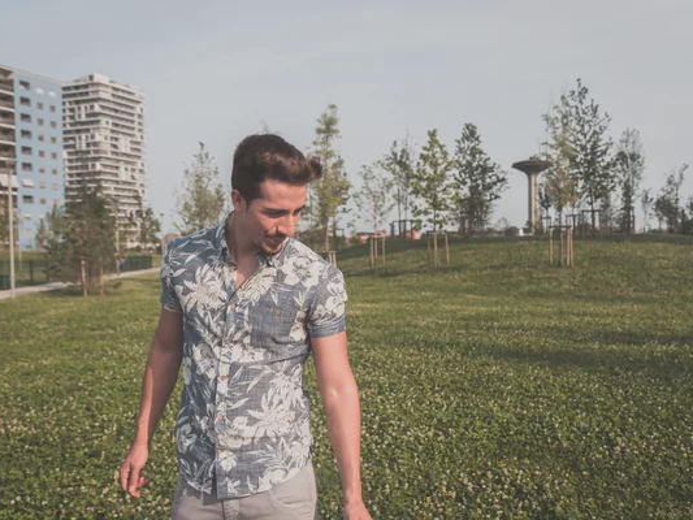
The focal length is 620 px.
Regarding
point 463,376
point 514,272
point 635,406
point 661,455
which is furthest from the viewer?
point 514,272

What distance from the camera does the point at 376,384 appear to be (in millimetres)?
10321

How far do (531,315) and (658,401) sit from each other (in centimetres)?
936

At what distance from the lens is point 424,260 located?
34.7 meters

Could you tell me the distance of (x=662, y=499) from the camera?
5.95 meters

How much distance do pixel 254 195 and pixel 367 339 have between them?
12365 mm

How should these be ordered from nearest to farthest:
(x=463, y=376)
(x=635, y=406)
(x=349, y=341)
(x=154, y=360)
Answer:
(x=154, y=360), (x=635, y=406), (x=463, y=376), (x=349, y=341)

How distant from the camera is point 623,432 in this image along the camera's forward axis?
25.4 ft

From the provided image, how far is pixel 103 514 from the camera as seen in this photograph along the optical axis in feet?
19.5

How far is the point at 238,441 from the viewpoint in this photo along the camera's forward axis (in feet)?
8.50

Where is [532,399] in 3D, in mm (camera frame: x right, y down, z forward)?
(2773, 2084, 9241)

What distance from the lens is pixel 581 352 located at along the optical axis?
41.0 feet

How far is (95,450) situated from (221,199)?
37990 mm

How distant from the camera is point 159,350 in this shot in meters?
2.97

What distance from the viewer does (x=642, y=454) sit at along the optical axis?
7.02 m

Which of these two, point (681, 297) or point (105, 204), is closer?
point (681, 297)

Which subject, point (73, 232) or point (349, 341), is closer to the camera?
point (349, 341)

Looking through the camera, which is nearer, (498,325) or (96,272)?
(498,325)

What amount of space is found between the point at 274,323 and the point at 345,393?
0.43 metres

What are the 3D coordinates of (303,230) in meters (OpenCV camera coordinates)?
(-3.12, -2.13, 45.41)

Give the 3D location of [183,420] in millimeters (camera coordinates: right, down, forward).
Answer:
(-715, 707, 2757)

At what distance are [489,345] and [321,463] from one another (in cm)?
745

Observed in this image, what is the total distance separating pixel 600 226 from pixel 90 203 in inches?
1264
